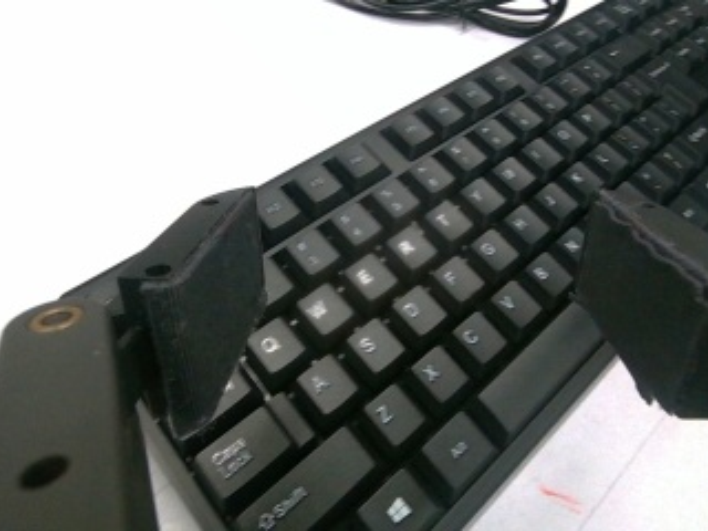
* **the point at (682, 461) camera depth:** 15 cm
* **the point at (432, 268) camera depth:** 17 cm
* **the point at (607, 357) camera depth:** 16 cm
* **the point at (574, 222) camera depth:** 18 cm
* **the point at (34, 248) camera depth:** 18 cm
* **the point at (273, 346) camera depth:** 15 cm
